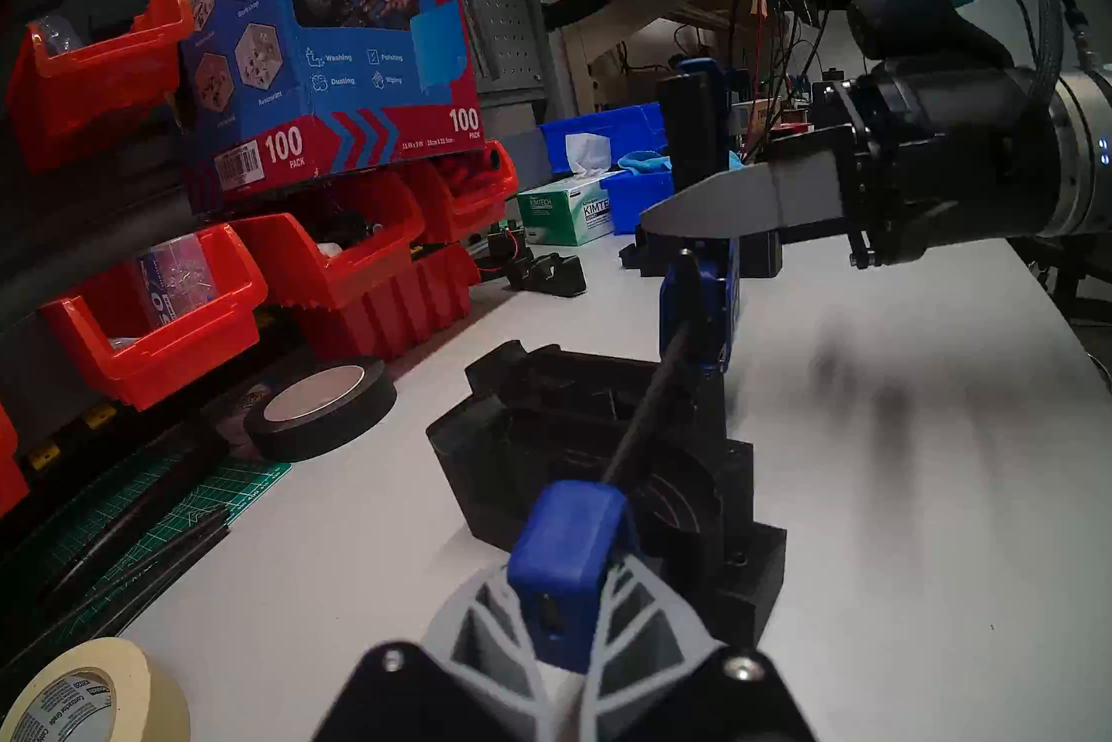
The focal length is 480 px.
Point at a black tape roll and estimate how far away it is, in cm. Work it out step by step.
Position in the image: (322, 406)
Edges: (257, 446), (388, 375)
Size in pixels = sqrt((388 - 257)^2 + (446 - 375)^2) = 149 px
Real size: about 10.2 cm
Depth = focal length * real size / size in pixels = 480 * 10.2 / 149 = 32.9 cm
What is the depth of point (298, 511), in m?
0.268
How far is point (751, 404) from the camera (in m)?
0.260
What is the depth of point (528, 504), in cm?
18.9
